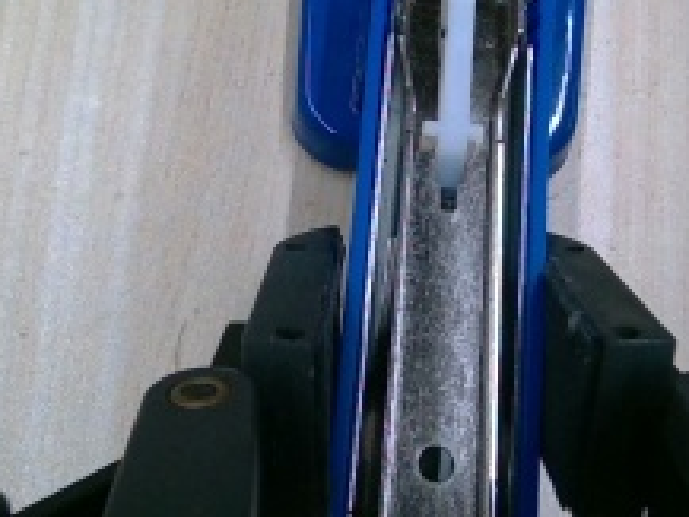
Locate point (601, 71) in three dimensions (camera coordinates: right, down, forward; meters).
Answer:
(0.049, -0.036, 0.130)

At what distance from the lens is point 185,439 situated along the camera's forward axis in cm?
6.3

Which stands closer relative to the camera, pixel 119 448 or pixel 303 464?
pixel 303 464

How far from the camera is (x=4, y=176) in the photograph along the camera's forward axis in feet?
0.41

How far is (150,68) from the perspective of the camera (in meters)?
0.13

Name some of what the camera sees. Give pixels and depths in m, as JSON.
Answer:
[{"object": "white pusher", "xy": [461, 84], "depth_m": 0.086}]

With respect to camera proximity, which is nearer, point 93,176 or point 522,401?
point 522,401

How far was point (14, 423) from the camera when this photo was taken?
114 mm

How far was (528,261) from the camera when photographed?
0.09m

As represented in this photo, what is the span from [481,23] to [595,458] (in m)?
0.06

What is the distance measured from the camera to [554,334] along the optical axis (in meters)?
0.08

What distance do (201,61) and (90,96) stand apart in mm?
21

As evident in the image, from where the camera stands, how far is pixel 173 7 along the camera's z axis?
0.438ft

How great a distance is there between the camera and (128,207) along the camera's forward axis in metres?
0.12

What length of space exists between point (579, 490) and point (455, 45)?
55 millimetres

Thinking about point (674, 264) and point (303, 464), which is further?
point (674, 264)

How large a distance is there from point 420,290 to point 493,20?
3.8 centimetres

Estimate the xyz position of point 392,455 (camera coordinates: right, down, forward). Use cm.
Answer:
(0.6, 2.3, 8.0)
